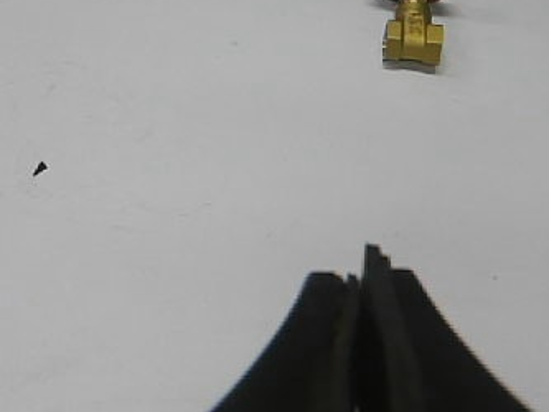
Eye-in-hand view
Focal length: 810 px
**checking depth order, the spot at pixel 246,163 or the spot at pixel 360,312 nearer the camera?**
The spot at pixel 360,312 is nearer.

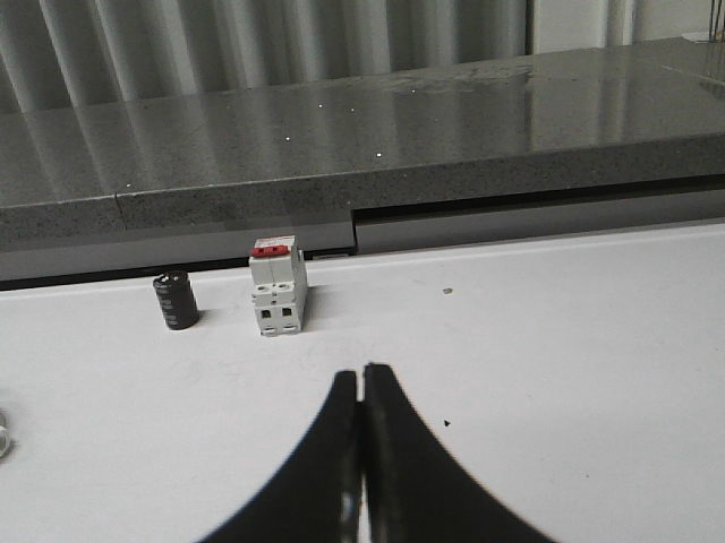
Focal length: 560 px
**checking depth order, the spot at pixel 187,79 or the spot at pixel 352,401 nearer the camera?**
The spot at pixel 352,401 is nearer.

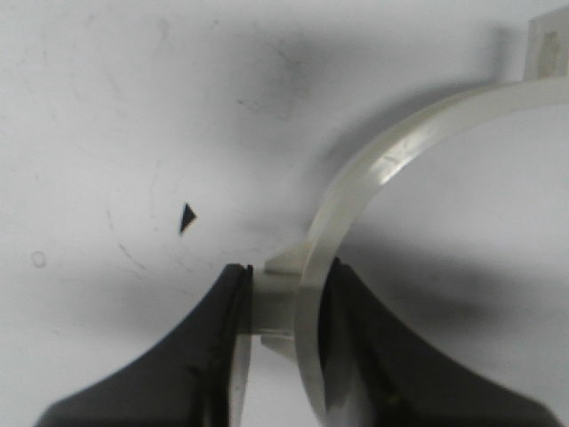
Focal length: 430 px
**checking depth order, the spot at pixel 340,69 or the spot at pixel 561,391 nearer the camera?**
The spot at pixel 340,69 is nearer.

